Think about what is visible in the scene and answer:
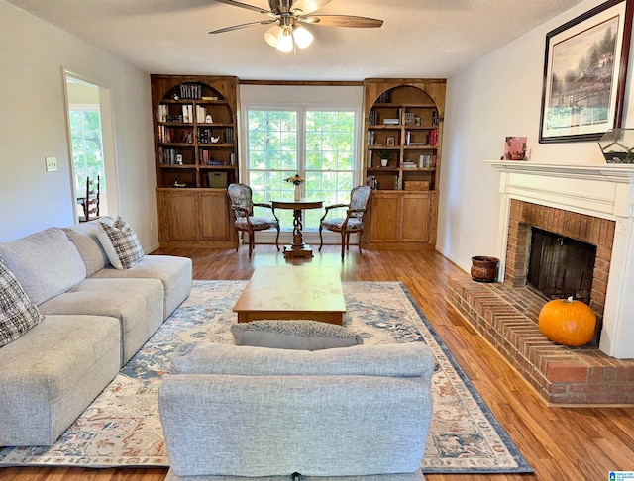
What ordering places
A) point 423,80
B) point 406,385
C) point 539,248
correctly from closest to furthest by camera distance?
point 406,385
point 539,248
point 423,80

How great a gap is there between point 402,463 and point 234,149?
232 inches

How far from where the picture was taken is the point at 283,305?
10.1ft

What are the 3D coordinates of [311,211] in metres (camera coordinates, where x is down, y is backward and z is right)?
(-0.47, -7.05, -0.09)

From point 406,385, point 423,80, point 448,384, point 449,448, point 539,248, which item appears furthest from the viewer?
point 423,80

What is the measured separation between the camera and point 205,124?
6438mm

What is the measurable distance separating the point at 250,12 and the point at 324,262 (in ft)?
10.3

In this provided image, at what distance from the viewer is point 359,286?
4.66m

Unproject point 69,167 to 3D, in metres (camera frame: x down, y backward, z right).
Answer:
(-0.69, -4.17, -2.34)

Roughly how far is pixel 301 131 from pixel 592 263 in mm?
4664

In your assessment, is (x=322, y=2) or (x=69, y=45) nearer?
(x=322, y=2)

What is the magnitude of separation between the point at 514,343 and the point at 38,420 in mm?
2726

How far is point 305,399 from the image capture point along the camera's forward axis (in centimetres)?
123

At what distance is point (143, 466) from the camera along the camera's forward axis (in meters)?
1.95

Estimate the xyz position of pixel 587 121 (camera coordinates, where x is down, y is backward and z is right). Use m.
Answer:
(-0.83, -3.05, 1.88)

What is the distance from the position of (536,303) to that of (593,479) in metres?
1.71

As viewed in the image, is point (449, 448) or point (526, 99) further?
point (526, 99)

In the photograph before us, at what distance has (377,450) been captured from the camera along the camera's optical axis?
1.29 meters

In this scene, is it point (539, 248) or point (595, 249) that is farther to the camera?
point (539, 248)

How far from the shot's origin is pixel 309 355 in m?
1.38

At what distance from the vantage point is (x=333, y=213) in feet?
23.4

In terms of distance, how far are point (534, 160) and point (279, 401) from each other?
11.3ft

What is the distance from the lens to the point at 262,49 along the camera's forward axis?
15.1 ft
